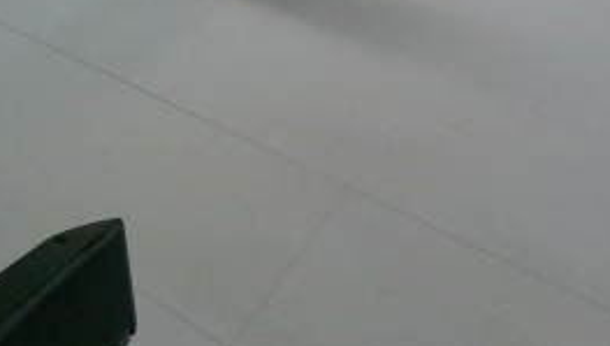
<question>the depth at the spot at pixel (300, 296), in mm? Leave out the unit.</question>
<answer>212</answer>
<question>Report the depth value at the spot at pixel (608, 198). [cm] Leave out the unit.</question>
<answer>22.6</answer>
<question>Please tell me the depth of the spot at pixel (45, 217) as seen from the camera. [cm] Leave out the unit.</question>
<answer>25.0</answer>
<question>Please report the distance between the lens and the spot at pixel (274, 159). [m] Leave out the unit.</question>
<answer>0.258</answer>
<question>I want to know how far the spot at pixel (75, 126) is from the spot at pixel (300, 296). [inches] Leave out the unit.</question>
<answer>6.4</answer>
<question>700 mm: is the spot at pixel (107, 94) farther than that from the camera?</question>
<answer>No</answer>
